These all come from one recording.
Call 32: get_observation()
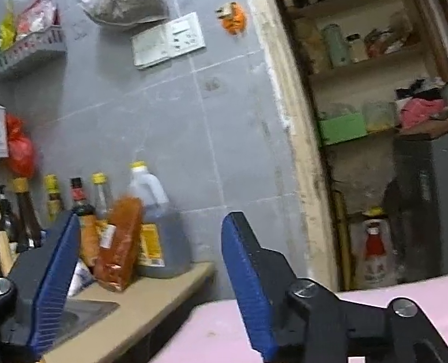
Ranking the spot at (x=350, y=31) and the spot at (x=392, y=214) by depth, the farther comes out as the spot at (x=350, y=31).
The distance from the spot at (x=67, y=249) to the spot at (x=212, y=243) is sixty-eight centimetres.
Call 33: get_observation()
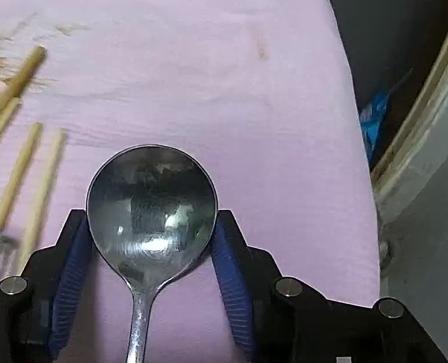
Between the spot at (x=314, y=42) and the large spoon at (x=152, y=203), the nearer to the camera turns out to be the large spoon at (x=152, y=203).
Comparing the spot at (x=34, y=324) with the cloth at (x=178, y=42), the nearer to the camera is the spot at (x=34, y=324).
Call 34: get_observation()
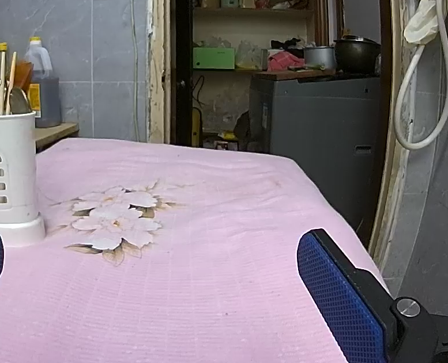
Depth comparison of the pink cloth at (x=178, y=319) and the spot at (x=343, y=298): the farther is the pink cloth at (x=178, y=319).
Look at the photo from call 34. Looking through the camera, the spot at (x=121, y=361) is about nineteen centimetres away.
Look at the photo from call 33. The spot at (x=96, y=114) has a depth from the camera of seventeen centimetres.
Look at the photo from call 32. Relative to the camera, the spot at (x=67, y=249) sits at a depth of eleven centimetres.
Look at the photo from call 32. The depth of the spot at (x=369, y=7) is one hundred seventy-six centimetres.
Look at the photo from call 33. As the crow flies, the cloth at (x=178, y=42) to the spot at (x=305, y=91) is nine centimetres.
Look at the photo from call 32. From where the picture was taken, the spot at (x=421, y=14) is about one hundred fifty-six centimetres away.
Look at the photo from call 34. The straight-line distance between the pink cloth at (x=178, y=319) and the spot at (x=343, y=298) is seventeen centimetres.
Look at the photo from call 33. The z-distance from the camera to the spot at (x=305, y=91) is twenty centimetres.
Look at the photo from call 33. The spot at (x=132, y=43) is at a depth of twenty-one centimetres.
